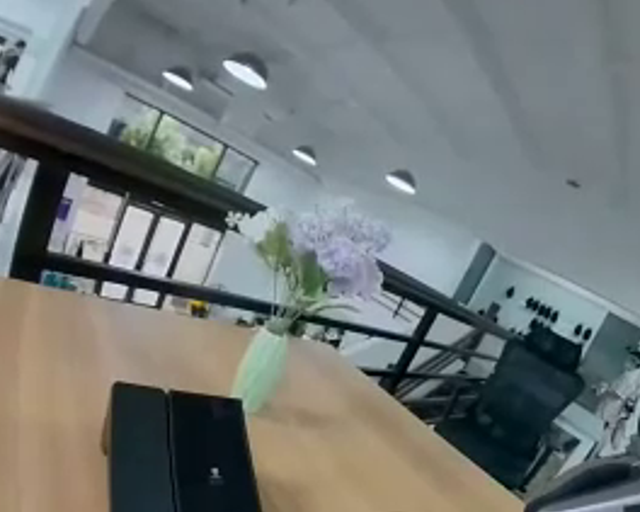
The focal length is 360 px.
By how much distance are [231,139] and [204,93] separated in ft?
3.276

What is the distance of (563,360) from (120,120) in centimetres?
725.0

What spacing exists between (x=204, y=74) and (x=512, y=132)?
521.0cm

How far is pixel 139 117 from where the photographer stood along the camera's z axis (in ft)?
21.156

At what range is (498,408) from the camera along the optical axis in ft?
5.871

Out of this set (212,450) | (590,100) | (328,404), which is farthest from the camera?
(590,100)

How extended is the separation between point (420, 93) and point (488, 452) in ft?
15.129

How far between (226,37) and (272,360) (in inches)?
246.18

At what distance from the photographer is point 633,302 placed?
155.35 inches

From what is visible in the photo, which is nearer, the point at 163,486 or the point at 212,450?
the point at 163,486

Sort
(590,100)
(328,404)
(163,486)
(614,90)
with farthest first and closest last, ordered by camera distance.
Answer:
(590,100), (614,90), (328,404), (163,486)

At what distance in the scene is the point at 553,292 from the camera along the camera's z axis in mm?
5340

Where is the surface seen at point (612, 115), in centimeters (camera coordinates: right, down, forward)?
(283.3, -161.0, 299.9)

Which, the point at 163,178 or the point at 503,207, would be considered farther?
the point at 503,207

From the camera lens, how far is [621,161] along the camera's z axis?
3.406 meters

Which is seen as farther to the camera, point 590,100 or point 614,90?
point 590,100

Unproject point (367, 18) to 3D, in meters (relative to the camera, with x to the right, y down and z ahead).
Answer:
(0.424, -2.735, 4.000)

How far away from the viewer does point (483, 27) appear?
3.230 meters

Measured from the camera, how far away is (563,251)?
473.5 cm

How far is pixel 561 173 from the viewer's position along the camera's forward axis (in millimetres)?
4420

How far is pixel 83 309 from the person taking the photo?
0.580 meters

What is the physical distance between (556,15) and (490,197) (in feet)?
10.626

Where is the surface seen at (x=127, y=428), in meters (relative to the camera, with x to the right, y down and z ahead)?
(-0.154, 0.123, 0.255)
